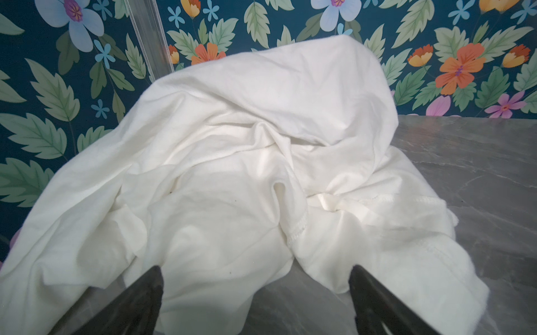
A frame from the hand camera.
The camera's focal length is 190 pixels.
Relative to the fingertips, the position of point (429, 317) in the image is lower.
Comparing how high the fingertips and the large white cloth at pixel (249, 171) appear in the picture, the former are lower.
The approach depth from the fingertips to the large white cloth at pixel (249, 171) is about 76 mm.
